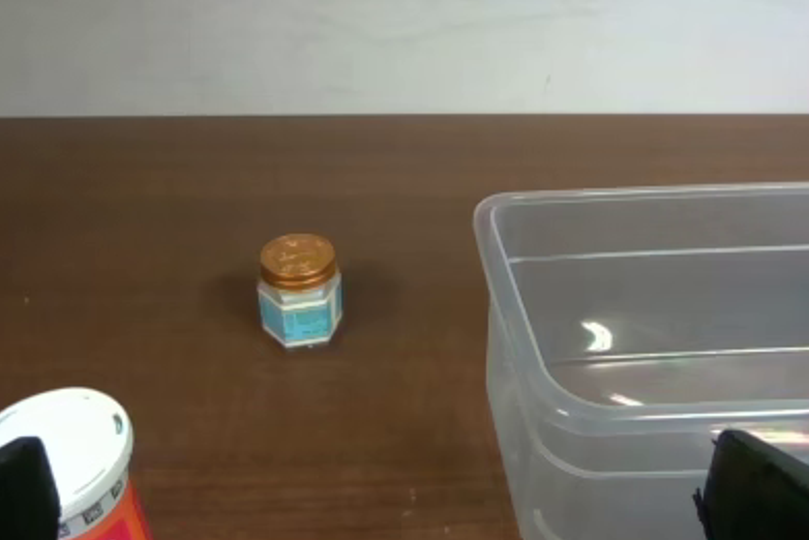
Suppose the gold-lidded Tiger Balm jar is rotated so it points at the white cap at (75, 416). Does it then point right or left in the camera's view?
Answer: left
To push the gold-lidded Tiger Balm jar away from the white cap at (75, 416), which side of the gold-lidded Tiger Balm jar does my hand go on, right or left, from the camera's view?
Answer: left
Measuring in pixels up from the bottom edge of the photo, is the white cap at (75, 416) at a greater height than the gold-lidded Tiger Balm jar?
Answer: no
